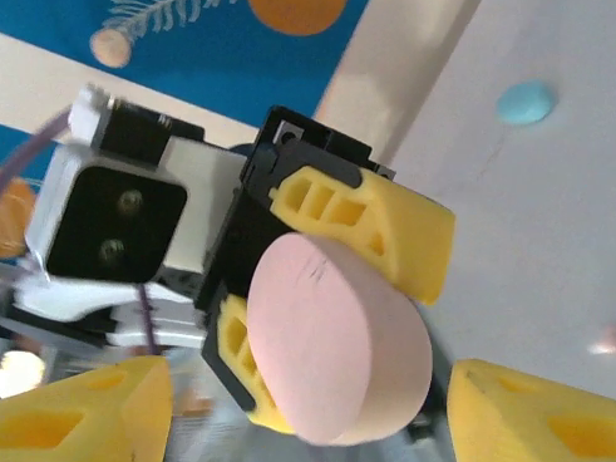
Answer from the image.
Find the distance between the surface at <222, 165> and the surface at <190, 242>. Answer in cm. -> Straight line: 3.4 centimeters.
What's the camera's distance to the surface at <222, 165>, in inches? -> It's 7.8 inches away.
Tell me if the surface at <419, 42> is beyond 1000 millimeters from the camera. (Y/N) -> N
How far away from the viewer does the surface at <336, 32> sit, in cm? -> It's about 70.1 centimeters away.
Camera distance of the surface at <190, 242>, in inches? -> 7.9 inches, roughly.
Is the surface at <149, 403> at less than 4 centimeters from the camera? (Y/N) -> N
